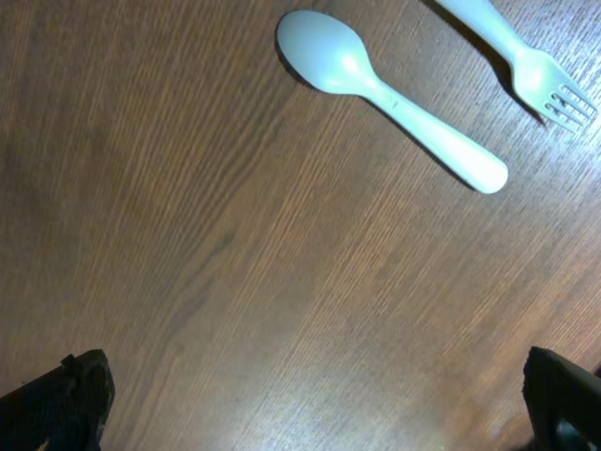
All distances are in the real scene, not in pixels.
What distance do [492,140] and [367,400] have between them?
0.705 ft

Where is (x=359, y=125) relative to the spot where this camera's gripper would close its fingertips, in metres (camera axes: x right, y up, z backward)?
(0.033, 0.092, -0.139)

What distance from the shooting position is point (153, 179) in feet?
0.790

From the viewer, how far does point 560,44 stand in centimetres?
22.1

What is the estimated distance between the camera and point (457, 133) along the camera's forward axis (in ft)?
0.767

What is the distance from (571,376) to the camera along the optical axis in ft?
0.255

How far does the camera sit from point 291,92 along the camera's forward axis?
0.225 m

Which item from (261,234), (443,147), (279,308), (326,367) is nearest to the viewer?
(443,147)

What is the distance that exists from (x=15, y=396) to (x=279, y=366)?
245mm

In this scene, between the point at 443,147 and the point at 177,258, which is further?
the point at 177,258

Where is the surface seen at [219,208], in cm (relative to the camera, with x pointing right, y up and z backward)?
(-4.9, 1.0, -25.0)

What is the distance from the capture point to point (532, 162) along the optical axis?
248 millimetres

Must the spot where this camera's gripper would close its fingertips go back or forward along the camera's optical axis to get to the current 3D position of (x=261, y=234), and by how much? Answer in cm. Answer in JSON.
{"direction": "forward", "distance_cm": 16.3}

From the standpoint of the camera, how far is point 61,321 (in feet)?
0.909

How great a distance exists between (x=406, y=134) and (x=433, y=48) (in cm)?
4.8

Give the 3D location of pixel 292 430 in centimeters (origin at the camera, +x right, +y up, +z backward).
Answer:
(-0.7, -16.7, -33.0)

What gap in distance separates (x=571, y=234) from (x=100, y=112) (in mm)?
305

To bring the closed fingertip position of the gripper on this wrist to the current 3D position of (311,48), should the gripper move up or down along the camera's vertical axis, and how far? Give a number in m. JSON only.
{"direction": "up", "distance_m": 0.126}

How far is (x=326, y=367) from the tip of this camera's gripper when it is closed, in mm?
223

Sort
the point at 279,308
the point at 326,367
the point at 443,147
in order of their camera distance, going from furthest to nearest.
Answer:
the point at 326,367
the point at 279,308
the point at 443,147

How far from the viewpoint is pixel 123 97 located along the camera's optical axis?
0.222 meters

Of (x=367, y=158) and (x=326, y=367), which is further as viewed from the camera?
(x=326, y=367)

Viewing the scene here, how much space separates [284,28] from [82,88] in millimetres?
113

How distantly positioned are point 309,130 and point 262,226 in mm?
66

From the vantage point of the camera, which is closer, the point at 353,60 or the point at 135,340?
the point at 353,60

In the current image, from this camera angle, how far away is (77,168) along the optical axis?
0.774 ft

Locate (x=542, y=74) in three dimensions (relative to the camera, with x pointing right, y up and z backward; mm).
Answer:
(134, 83, -219)
